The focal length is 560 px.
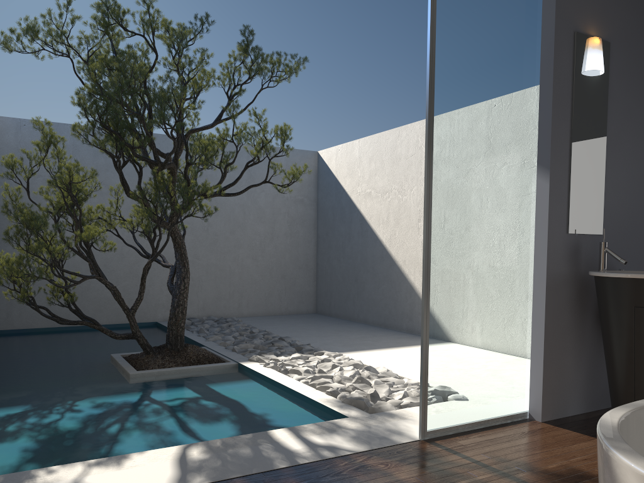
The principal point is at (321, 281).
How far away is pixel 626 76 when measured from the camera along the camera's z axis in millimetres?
3804

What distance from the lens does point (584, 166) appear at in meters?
3.62

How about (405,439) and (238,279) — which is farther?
(238,279)

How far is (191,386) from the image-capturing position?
15.1 ft

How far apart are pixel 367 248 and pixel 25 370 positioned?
4763mm

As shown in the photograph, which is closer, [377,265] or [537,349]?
[537,349]

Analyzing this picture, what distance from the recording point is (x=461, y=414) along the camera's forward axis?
3375 mm

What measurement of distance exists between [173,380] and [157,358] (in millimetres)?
532

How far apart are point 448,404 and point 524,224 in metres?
1.24

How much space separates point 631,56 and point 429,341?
249 centimetres

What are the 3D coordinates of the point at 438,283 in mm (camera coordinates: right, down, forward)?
(672, 12, 3224)

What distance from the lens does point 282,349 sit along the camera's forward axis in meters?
5.93

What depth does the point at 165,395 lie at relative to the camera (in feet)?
14.2

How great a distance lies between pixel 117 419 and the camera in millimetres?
3709

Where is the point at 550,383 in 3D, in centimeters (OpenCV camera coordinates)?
(148, 66, 359)

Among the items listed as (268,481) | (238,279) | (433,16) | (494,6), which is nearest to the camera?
(268,481)

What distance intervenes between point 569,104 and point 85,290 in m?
6.55

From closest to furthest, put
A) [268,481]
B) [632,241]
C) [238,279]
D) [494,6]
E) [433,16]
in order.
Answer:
[268,481] → [433,16] → [494,6] → [632,241] → [238,279]

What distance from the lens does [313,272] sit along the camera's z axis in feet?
31.2

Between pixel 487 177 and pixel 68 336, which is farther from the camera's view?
pixel 68 336

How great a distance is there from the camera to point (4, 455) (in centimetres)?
304

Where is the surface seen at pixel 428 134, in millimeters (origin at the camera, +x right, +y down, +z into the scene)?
(596, -822, 3111)

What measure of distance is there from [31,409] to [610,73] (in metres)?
4.58
